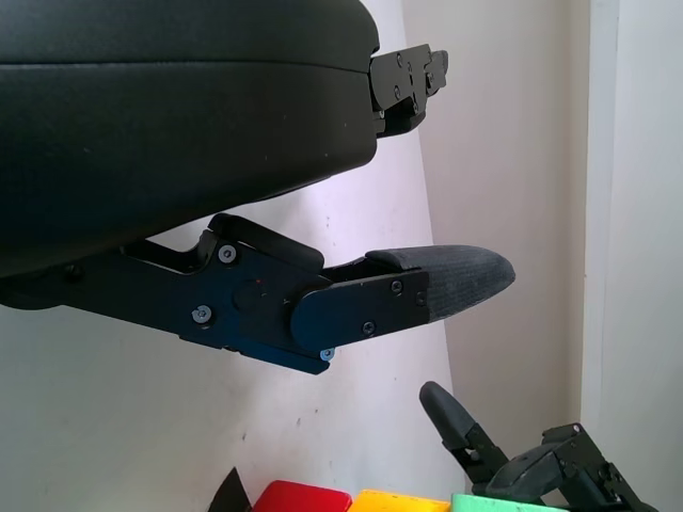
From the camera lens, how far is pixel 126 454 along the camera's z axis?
0.13 metres
